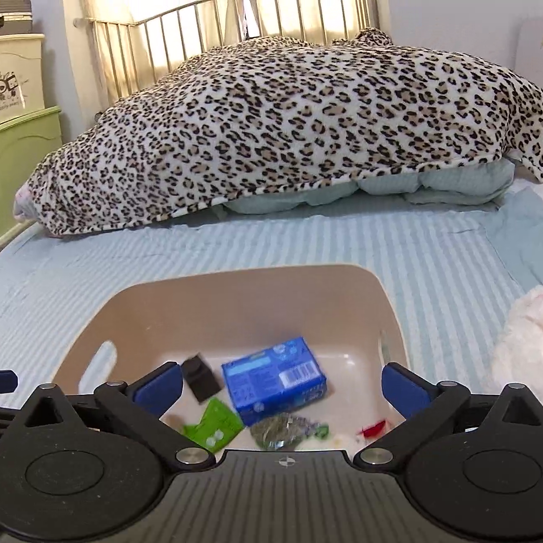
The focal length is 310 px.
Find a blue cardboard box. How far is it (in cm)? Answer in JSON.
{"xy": [282, 378], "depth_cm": 30.1}
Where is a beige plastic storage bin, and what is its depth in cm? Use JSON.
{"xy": [224, 315], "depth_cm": 34.8}
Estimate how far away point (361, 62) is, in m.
0.497
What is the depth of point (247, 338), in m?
0.361
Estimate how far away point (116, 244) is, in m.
0.668
